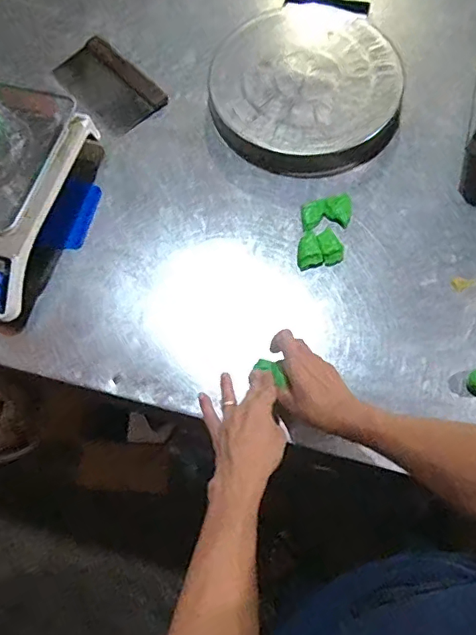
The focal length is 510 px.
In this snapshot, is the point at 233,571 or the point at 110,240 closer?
the point at 233,571

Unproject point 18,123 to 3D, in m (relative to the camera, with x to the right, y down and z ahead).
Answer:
(-0.311, -0.275, 0.723)

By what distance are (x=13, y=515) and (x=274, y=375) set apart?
1164 millimetres

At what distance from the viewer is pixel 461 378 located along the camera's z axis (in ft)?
2.18

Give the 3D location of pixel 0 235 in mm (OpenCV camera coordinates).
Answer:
(-310, -107, 666)

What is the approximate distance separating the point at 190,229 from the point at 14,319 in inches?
11.11

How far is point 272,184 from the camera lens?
787 mm

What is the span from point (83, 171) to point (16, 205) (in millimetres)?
165

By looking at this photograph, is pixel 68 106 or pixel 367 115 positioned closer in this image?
pixel 68 106

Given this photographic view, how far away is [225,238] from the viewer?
0.77 metres

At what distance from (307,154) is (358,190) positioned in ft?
0.32

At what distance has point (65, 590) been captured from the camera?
138.7cm

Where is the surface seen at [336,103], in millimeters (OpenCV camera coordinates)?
(154, -334, 796)

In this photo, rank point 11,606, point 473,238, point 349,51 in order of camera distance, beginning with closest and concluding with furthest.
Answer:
point 473,238 → point 349,51 → point 11,606

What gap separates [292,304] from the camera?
0.73 meters

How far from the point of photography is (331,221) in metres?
0.75

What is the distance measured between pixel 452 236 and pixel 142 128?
0.52 m

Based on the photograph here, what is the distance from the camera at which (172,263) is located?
2.481 ft

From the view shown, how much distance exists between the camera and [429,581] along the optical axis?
41.5 cm

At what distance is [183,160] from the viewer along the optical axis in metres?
0.82

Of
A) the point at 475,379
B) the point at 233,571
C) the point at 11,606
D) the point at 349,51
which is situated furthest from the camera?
the point at 11,606

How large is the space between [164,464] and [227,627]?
3.519ft

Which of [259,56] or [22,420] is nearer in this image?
[259,56]
